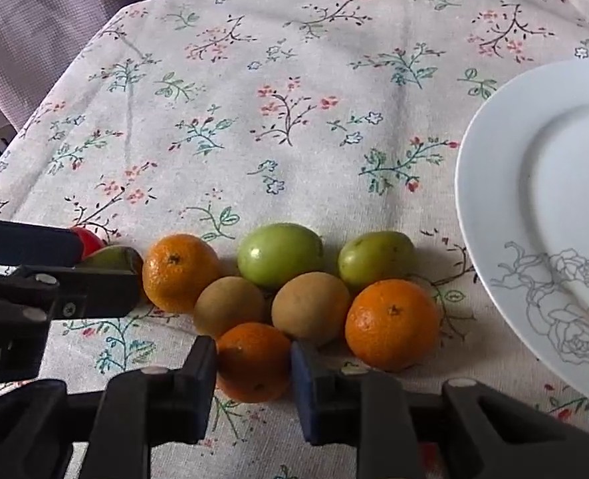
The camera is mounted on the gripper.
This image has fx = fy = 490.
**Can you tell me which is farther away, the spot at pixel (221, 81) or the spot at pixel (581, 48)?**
spot at pixel (221, 81)

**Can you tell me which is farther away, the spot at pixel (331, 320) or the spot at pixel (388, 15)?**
spot at pixel (388, 15)

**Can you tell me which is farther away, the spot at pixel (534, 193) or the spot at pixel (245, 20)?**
spot at pixel (245, 20)

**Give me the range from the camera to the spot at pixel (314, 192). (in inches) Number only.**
9.3

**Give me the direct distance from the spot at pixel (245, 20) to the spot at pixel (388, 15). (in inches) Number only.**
4.2

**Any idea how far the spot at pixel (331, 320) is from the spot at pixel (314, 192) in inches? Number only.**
3.1

